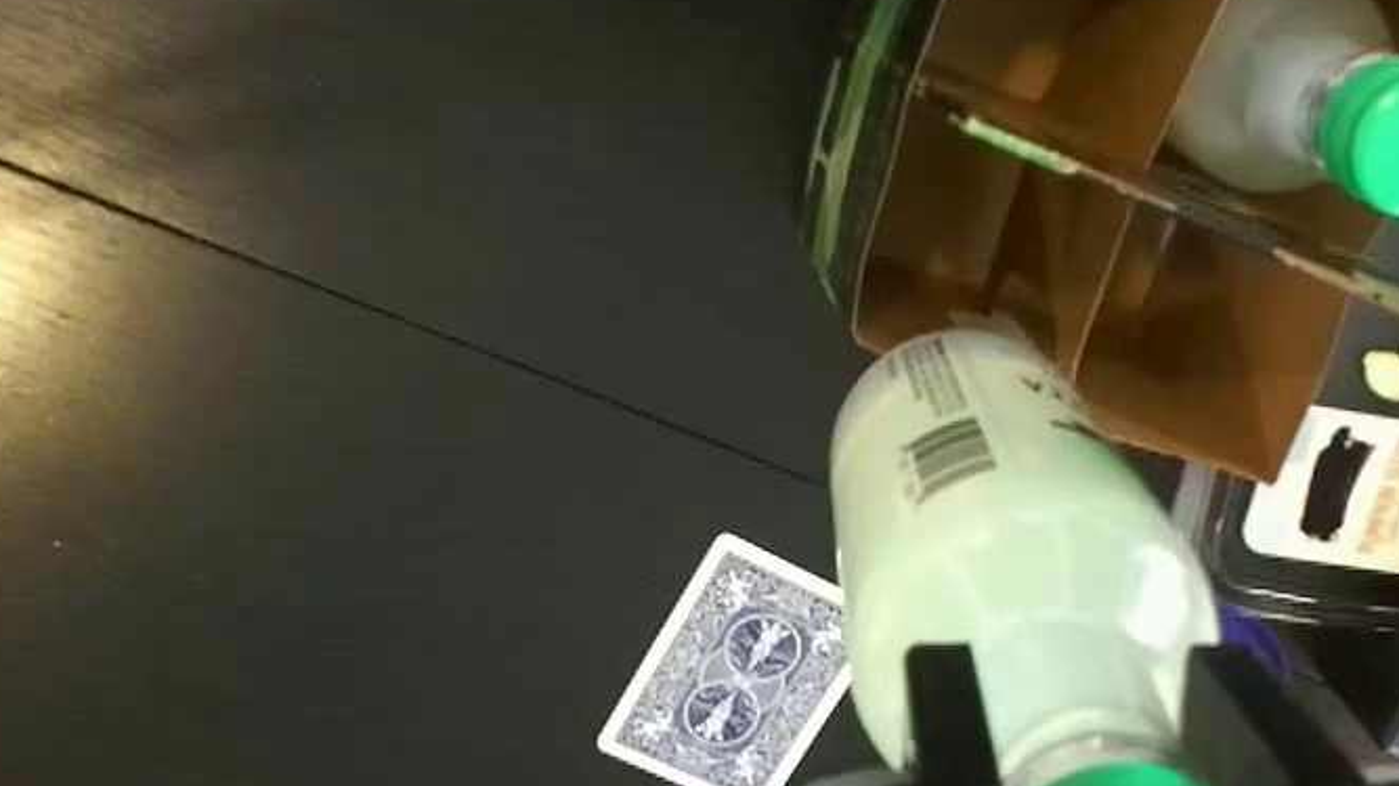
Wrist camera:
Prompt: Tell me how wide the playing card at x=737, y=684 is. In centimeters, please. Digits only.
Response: 6.3

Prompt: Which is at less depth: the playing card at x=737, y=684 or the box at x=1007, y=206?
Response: box

